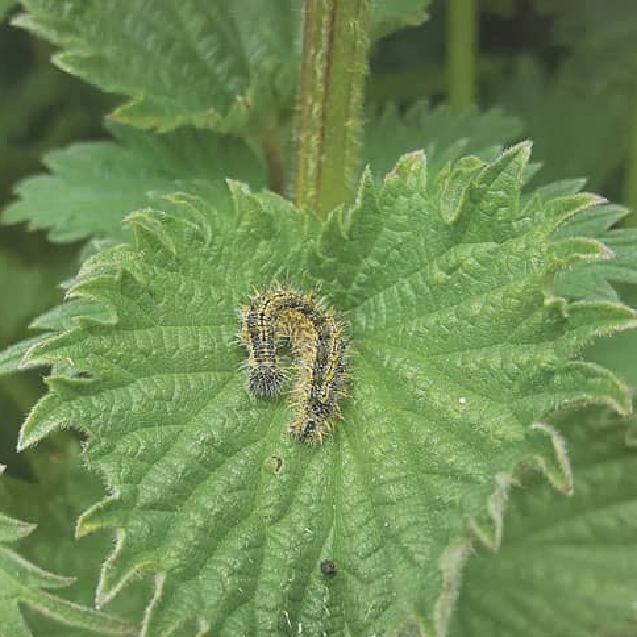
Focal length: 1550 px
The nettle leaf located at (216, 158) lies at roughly 14.9 cm from the camera.
